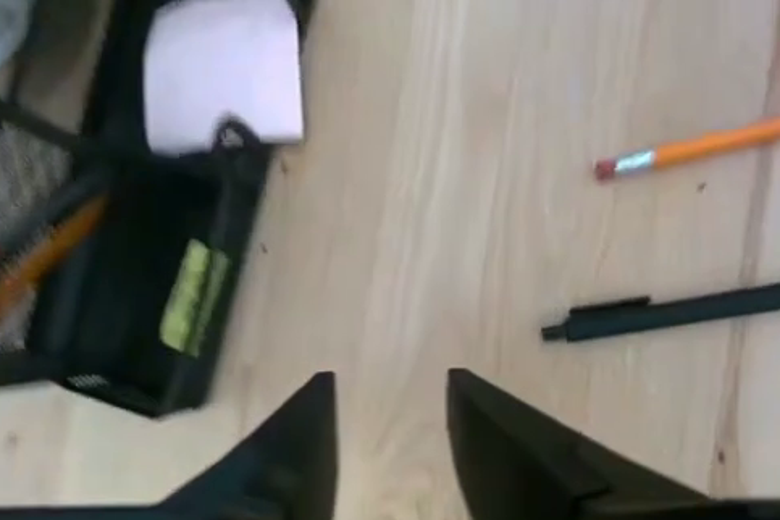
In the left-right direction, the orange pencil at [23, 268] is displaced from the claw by 5.4 in left.
